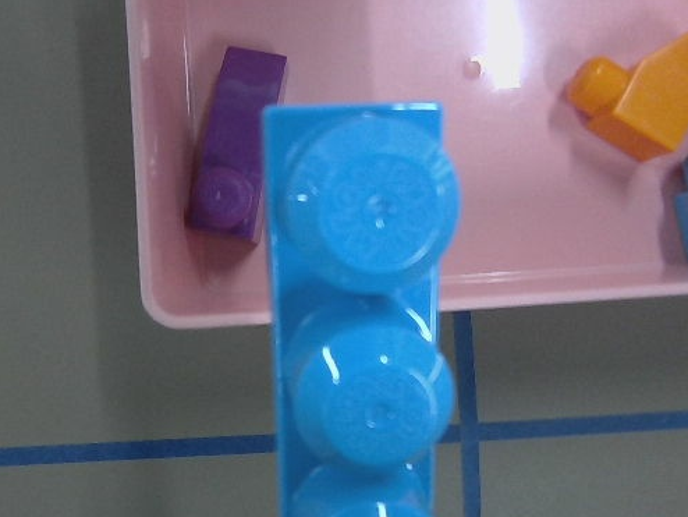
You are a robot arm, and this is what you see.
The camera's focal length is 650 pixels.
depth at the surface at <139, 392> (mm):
344
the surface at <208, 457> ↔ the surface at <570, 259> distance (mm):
226
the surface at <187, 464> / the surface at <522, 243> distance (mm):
220
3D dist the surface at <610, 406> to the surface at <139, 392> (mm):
259
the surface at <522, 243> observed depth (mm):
361
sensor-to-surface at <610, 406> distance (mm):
363
